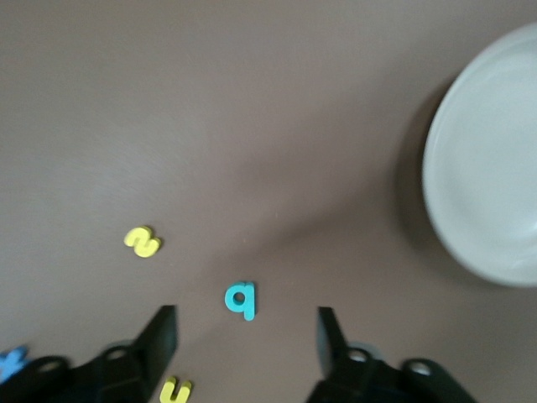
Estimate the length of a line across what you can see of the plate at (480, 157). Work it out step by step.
Real size: about 17.3 cm
Edges: (479, 54), (479, 275)
Size in the image = 275 - 54 = 221 px
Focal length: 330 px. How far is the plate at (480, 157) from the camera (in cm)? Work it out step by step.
Distance from the camera = focal length * real size / size in the image = 330 * 17.3 / 221 = 25.8 cm
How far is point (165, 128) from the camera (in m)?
0.255
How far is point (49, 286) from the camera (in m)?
0.269
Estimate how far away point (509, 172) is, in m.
0.269
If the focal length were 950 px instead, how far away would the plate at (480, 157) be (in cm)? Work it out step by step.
Distance from the camera = focal length * real size / size in the image = 950 * 17.3 / 221 = 74.4 cm
